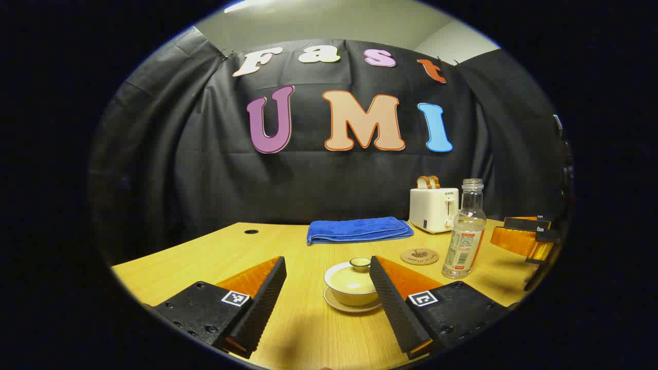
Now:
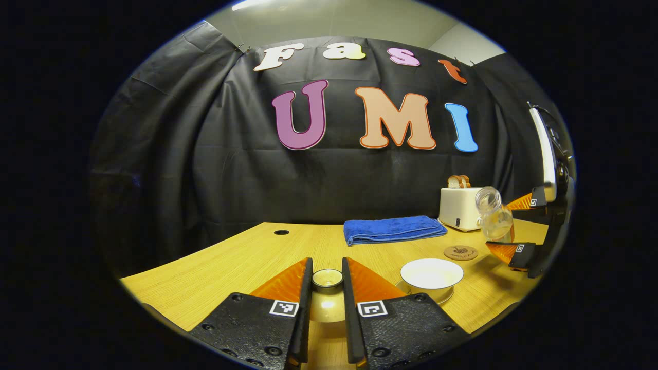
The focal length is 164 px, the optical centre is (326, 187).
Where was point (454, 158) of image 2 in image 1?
[425, 158]
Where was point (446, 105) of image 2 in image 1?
[419, 105]
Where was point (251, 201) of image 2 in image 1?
[226, 202]
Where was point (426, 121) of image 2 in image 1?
[395, 122]
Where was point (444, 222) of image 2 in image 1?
[413, 223]
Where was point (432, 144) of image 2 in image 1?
[400, 145]
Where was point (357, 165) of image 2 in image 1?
[324, 167]
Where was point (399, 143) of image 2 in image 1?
[365, 145]
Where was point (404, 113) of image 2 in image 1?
[372, 115]
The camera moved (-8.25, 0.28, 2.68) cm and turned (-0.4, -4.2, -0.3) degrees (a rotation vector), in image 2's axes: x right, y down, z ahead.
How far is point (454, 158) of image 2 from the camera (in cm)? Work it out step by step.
In image 1: (425, 158)
Lens distortion: too large to triangulate
Depth by eye ~ 56.5 cm
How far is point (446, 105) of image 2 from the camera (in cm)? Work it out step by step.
In image 1: (419, 105)
Lens distortion: too large to triangulate
Depth by eye ~ 54.4 cm
